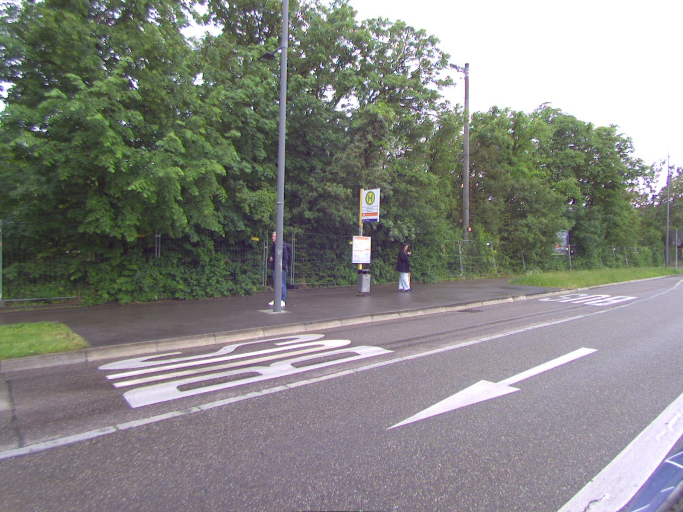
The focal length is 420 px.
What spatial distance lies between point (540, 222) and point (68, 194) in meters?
24.3

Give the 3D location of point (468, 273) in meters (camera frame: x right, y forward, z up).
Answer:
(6.65, 22.15, -0.87)

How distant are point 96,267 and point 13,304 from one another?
1874 millimetres

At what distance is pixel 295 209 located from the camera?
1481cm

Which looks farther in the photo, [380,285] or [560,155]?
[560,155]

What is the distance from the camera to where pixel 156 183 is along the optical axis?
9.57m

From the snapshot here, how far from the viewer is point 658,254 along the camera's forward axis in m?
45.8

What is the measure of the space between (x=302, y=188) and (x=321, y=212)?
1404 mm

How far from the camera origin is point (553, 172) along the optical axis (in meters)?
32.7

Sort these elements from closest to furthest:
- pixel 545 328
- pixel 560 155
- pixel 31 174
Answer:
1. pixel 545 328
2. pixel 31 174
3. pixel 560 155

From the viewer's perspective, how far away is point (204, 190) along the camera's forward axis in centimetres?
1145

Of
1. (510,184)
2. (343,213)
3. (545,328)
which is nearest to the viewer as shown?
(545,328)

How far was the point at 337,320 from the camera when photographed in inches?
371

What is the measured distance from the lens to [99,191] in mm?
10321

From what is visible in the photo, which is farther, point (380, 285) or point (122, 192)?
point (380, 285)

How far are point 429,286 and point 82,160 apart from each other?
1247cm

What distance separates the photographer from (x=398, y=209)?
1779cm

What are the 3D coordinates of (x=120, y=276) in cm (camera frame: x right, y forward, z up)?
(-572, 1094, -50)

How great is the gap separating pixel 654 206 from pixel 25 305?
63.3 metres

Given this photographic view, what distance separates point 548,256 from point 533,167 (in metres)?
6.56

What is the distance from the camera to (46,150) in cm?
853

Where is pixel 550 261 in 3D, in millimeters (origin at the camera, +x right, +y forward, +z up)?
(13987, 28384, -343)

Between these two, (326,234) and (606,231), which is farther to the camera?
(606,231)
